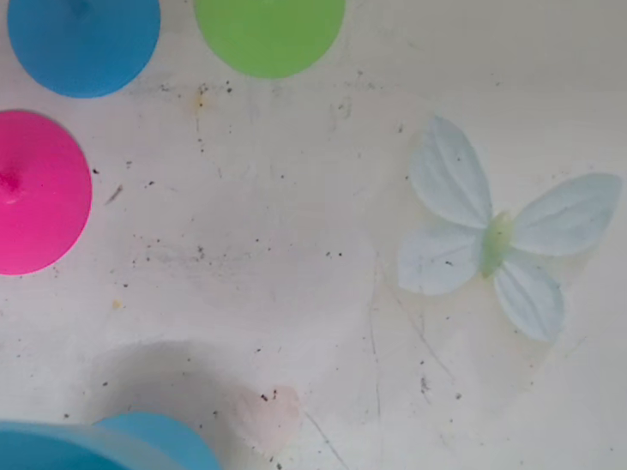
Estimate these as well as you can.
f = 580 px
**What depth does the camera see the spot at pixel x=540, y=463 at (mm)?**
Somewhere near 281 mm.

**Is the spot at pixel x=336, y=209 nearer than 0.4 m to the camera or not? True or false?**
true

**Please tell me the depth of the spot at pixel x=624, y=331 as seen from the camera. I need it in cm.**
It's about 29.8 cm away.

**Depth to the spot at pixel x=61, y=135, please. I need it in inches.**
The depth is 10.9 in.

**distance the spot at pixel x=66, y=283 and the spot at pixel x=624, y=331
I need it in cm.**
Around 27.4 cm, point to point.

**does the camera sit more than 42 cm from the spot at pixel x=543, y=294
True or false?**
false

